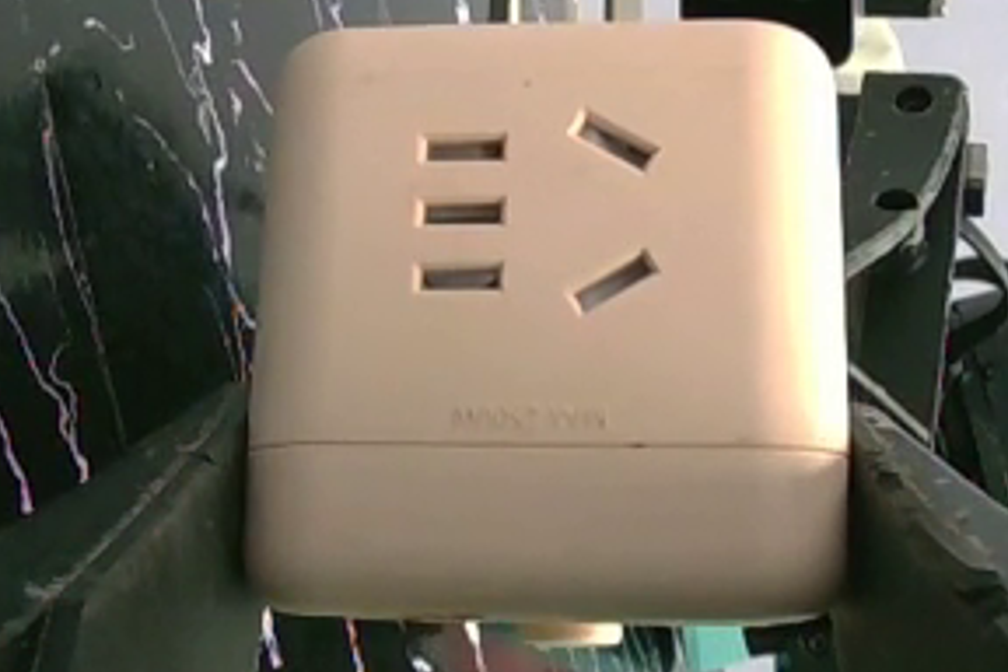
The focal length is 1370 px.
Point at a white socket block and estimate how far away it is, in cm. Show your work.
Pixel: (547, 397)
Endpoints: (547, 26), (547, 621)
Apparent span = 621 - 26 = 595 px
Actual span: about 5.8 cm
Distance from the camera = focal length * actual span / apparent span = 1370 * 5.8 / 595 = 13.4 cm
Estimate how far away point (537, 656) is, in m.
0.345
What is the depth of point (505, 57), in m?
0.137
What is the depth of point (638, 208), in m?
0.131
